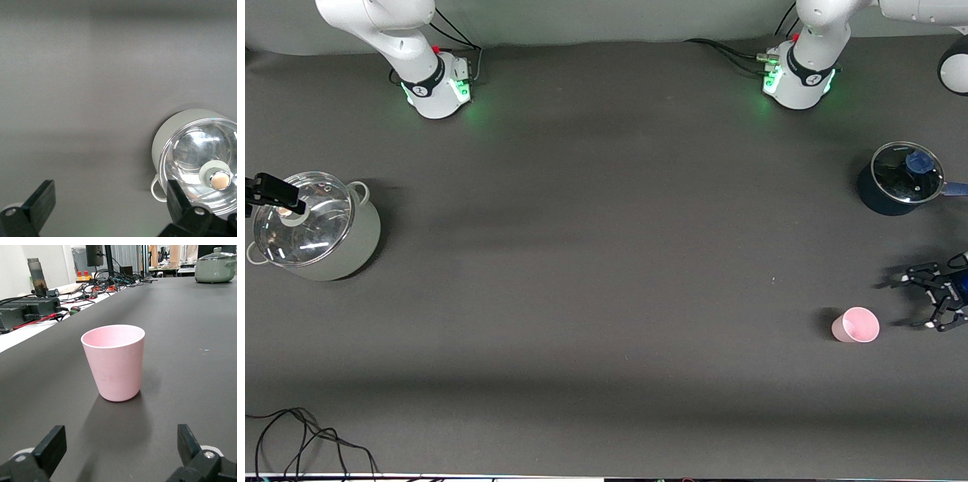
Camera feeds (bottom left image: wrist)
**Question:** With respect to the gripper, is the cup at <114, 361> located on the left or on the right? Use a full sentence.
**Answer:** Measured against the claw, the cup at <114, 361> lies left.

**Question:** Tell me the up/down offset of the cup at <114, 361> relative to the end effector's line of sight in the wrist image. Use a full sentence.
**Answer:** The up/down offset of the cup at <114, 361> from the tool axis, in the end effector's frame, is 0.062 metres up.

